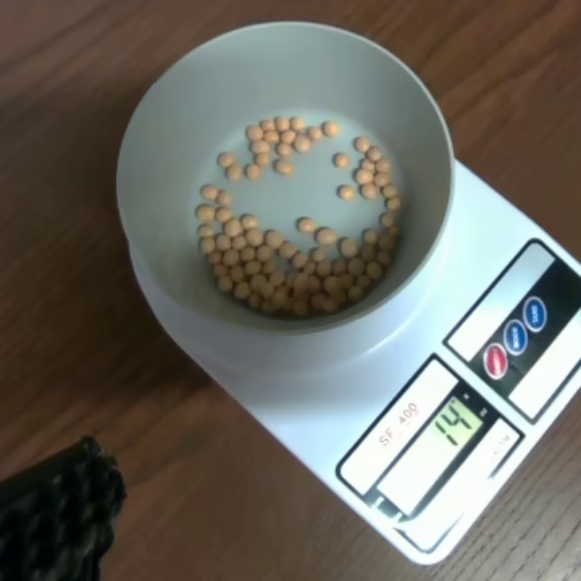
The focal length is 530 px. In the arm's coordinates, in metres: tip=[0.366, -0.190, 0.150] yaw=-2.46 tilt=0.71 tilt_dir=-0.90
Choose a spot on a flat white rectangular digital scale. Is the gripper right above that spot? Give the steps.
Flat white rectangular digital scale: at (313, 402)
Where the gripper would land: (358, 447)
Offset right in the image ≈ -0.020 m
Offset up in the image ≈ 0.019 m
Image right, in the arm's axes = (cos(yaw), sin(yaw)) = (cos(-2.46), sin(-2.46)) = (-0.777, -0.630)
Image up, in the arm's axes = (-sin(yaw), cos(yaw)) = (0.630, -0.777)
Move = offset right · image right + offset up · image up = -0.020 · (-0.777, -0.630) + 0.019 · (0.630, -0.777) = (0.028, -0.002) m
Target = tip + move = (0.366, -0.190) + (0.028, -0.002) = (0.394, -0.192) m
Length of the move = √(0.028² + (-0.002)²) = 0.028 m
Lined up (within 0.02 m)? 0.028 ≥ 0.02, so no
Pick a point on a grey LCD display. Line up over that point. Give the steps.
Grey LCD display: at (451, 423)
Where the gripper would land: (358, 447)
Offset right in the image ≈ 0.041 m
Offset up in the image ≈ 0.011 m
Image right, in the arm's axes = (cos(yaw), sin(yaw)) = (cos(-2.46), sin(-2.46)) = (-0.777, -0.630)
Image up, in the arm's axes = (-sin(yaw), cos(yaw)) = (0.630, -0.777)
Move = offset right · image right + offset up · image up = 0.041 · (-0.777, -0.630) + 0.011 · (0.630, -0.777) = (-0.025, -0.034) m
Target = tip + move = (0.366, -0.190) + (-0.025, -0.034) = (0.341, -0.224) m
Length of the move = √((-0.025)² + (-0.034)²) = 0.042 m
Lined up already (within 0.02 m)? 0.042 ≥ 0.02, so no
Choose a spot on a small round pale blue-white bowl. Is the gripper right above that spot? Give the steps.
Small round pale blue-white bowl: at (168, 112)
Where the gripper would land: (358, 447)
Offset right in the image ≈ -0.074 m
Offset up in the image ≈ 0.125 m
Image right, in the arm's axes = (cos(yaw), sin(yaw)) = (cos(-2.46), sin(-2.46)) = (-0.777, -0.630)
Image up, in the arm's axes = (-sin(yaw), cos(yaw)) = (0.630, -0.777)
Move = offset right · image right + offset up · image up = -0.074 · (-0.777, -0.630) + 0.125 · (0.630, -0.777) = (0.136, -0.051) m
Target = tip + move = (0.366, -0.190) + (0.136, -0.051) = (0.502, -0.241) m
Length of the move = √(0.136² + (-0.051)²) = 0.145 m
Lined up (within 0.02 m)? 0.145 ≥ 0.02, so no
